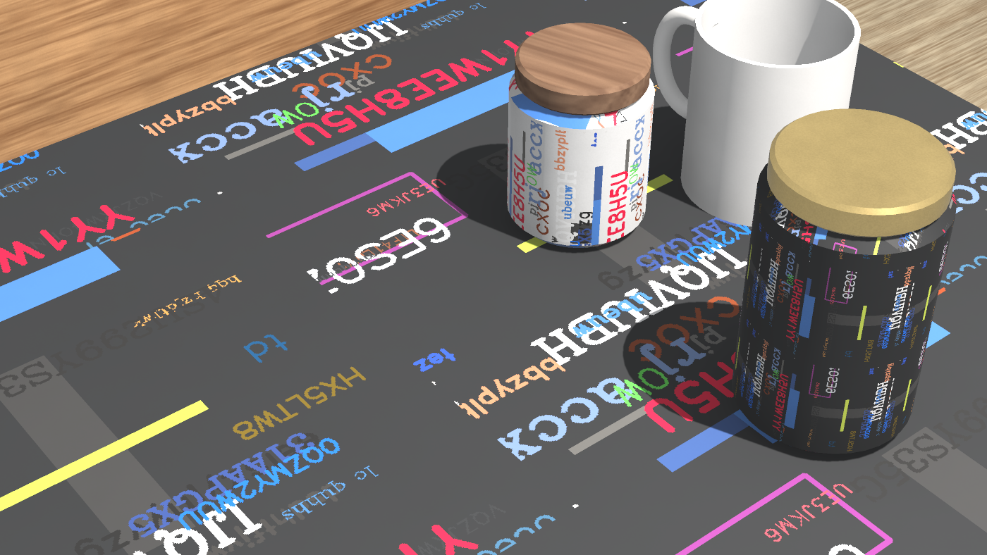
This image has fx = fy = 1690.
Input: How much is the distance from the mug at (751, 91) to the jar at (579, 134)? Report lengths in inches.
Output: approximately 3.7 in
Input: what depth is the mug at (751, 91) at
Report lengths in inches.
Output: approximately 34.0 in
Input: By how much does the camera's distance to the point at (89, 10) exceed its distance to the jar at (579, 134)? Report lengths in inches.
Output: approximately 13.7 in
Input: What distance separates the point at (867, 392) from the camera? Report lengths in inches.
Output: approximately 29.5 in
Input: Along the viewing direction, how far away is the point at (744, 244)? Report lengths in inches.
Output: approximately 35.6 in
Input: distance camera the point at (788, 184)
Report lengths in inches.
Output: approximately 27.8 in
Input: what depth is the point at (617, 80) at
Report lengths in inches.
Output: approximately 33.2 in
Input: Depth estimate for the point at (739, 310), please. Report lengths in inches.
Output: approximately 33.9 in
